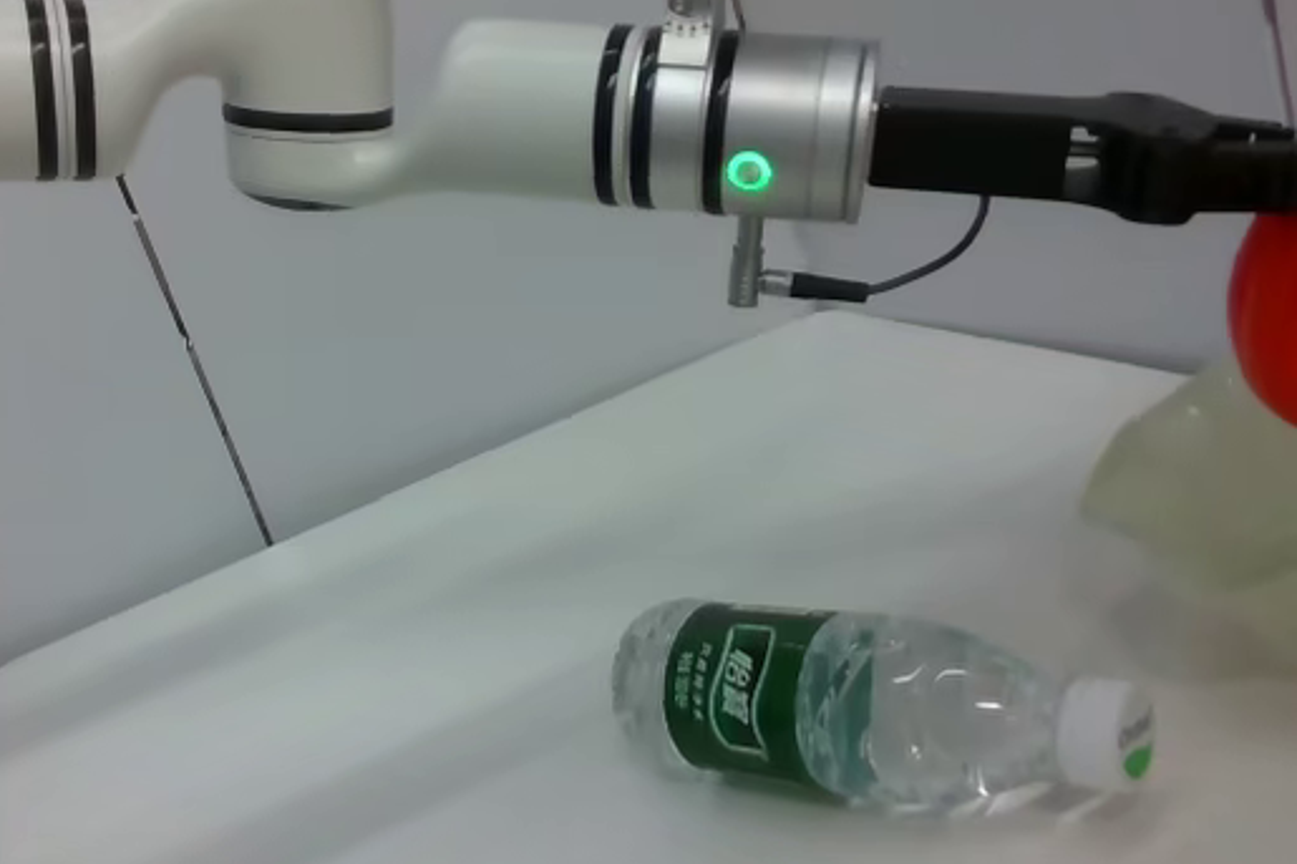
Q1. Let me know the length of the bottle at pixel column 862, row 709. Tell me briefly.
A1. Roughly 17.7 cm at its longest.

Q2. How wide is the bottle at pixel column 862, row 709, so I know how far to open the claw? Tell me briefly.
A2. I'd put it at 6.0 cm.

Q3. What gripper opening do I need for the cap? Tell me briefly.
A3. The cap: about 2.7 cm.

